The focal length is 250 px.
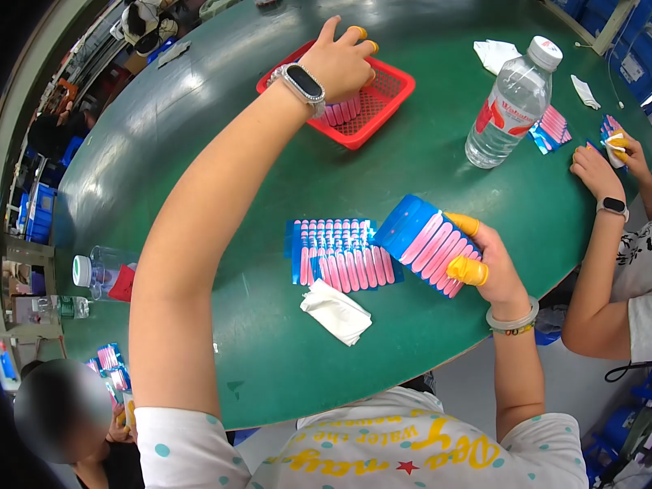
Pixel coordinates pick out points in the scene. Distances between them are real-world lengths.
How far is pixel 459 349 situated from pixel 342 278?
192 millimetres

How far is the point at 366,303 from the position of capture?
1.048ft

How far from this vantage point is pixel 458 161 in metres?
0.320

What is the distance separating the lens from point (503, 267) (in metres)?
0.201

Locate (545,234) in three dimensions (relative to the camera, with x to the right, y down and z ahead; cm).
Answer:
(33.4, -1.3, 27.3)

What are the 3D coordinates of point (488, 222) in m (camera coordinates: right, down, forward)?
(0.227, -0.031, 0.298)

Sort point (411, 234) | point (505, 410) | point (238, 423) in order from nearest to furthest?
point (411, 234) < point (505, 410) < point (238, 423)

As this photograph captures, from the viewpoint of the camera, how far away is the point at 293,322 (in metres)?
0.340

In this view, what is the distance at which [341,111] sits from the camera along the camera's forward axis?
0.338 metres

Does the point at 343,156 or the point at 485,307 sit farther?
the point at 343,156

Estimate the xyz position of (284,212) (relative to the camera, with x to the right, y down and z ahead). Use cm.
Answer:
(-6.2, -4.7, 36.7)

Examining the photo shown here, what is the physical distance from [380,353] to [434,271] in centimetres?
16.2

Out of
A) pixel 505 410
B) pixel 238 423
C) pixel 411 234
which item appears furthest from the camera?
pixel 238 423

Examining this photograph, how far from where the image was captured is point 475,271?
188 mm

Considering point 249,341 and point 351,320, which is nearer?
point 351,320

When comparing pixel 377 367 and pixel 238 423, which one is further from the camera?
pixel 238 423

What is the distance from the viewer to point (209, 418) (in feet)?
0.453

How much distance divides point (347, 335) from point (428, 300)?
4.55 inches

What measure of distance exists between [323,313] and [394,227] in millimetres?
158

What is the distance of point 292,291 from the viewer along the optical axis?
0.346 m

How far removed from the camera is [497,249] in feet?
0.684

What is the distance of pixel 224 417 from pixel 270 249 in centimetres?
32.1

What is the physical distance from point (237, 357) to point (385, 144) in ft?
1.323
